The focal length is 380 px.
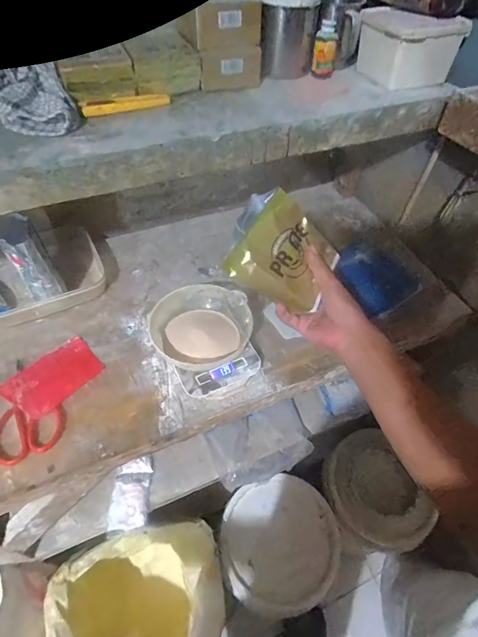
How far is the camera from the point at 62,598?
81.1 centimetres

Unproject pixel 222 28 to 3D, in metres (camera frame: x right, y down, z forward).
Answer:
(-0.024, -0.434, 0.562)

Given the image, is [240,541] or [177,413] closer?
[177,413]

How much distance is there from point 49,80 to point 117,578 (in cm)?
115.7

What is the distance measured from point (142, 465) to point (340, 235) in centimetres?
70.7

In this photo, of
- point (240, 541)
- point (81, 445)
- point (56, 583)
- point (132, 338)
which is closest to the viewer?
point (81, 445)

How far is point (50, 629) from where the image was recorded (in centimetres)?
78.5

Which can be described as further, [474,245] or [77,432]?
[474,245]

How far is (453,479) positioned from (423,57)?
0.652 m

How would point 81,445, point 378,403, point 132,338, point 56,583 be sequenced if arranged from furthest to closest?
1. point 56,583
2. point 132,338
3. point 81,445
4. point 378,403

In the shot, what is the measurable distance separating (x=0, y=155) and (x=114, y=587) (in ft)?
3.512

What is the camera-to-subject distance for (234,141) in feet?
1.760

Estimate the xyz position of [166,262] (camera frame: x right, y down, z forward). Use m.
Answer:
(-0.161, -0.126, 0.859)

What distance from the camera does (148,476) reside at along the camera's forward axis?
891 mm

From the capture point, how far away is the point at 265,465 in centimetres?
85.8

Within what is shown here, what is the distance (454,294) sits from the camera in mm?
809

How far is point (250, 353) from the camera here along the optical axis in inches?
26.42

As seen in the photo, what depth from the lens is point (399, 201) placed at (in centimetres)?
88.2

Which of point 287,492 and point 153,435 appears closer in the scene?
point 153,435

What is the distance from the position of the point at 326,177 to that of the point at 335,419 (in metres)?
0.635

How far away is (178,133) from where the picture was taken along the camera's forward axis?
523 mm

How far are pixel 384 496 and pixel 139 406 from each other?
2.405 feet

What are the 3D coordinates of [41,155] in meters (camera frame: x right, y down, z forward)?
(-0.243, -0.201, 0.473)
